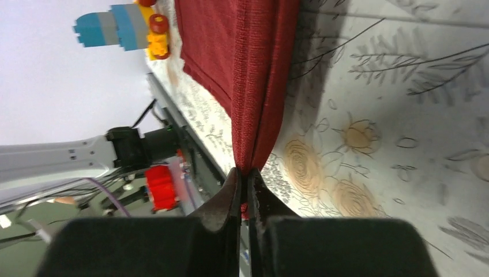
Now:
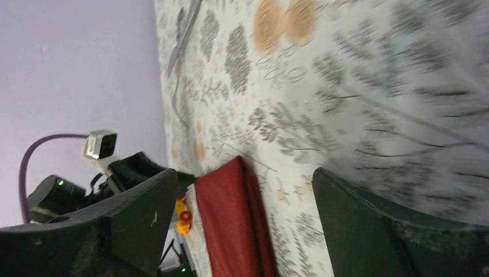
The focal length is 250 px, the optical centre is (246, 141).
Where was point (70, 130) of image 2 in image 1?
out of view
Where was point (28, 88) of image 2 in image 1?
out of view
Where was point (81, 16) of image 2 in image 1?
out of view
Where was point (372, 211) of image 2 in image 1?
on the gripper
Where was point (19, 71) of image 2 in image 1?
out of view
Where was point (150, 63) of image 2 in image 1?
out of view
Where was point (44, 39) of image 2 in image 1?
out of view
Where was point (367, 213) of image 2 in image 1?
on the gripper
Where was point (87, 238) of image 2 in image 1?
on the gripper
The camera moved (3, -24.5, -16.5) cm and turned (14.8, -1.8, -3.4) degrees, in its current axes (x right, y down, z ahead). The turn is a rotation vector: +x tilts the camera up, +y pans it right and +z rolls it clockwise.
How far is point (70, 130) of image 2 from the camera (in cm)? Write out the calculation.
In image 1: out of view, so can't triangulate
Depth ≈ 70.3 cm
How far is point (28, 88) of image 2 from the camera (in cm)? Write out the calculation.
In image 1: out of view, so can't triangulate
Depth ≈ 63.3 cm
